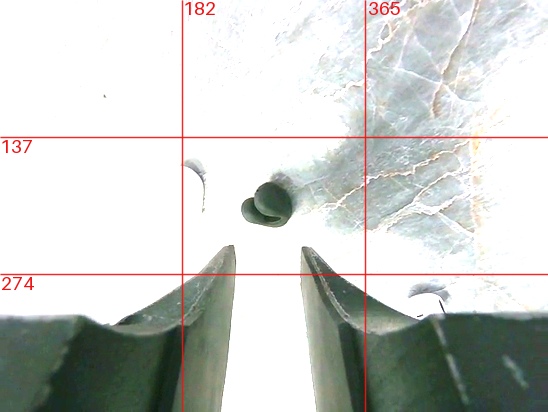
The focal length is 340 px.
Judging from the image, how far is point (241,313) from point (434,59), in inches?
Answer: 7.1
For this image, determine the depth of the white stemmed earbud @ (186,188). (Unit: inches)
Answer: 7.1
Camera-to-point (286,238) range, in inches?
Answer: 6.9
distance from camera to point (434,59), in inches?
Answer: 4.4
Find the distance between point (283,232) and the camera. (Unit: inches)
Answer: 6.9
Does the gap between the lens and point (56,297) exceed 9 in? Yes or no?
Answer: yes
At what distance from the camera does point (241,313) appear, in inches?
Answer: 8.7
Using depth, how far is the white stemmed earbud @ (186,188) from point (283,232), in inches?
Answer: 2.2
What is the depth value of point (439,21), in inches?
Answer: 4.2
